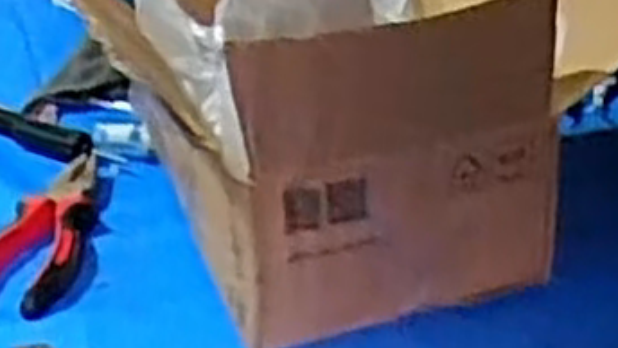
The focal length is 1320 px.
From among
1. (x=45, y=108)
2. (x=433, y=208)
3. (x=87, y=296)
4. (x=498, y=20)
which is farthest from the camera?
(x=45, y=108)

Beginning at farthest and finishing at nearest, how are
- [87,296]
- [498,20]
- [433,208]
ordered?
1. [87,296]
2. [433,208]
3. [498,20]

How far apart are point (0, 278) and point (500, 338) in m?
0.264

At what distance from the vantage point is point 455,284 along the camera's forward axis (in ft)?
2.072

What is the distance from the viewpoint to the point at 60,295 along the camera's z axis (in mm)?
668

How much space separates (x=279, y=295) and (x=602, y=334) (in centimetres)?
14.7

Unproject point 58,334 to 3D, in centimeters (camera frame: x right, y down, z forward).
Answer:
(-12.3, 7.9, 64.2)

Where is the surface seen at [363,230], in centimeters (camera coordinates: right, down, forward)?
(2.4, 2.5, 59.7)

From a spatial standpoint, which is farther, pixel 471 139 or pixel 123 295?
pixel 123 295

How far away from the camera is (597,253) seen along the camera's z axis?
0.662 m

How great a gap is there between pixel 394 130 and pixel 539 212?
0.317 feet

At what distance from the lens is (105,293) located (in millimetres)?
672

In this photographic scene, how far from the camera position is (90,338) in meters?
0.637

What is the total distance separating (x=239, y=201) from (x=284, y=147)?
0.038 m

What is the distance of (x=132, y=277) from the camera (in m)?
0.684

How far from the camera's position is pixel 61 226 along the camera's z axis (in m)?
0.710

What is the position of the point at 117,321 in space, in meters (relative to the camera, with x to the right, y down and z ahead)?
(-0.094, 0.073, 0.649)

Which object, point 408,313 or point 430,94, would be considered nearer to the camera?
point 430,94

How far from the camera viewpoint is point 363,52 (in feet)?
1.733

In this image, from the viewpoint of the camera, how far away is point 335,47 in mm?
521

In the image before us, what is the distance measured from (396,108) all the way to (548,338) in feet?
0.440

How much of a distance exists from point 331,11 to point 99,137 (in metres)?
0.168
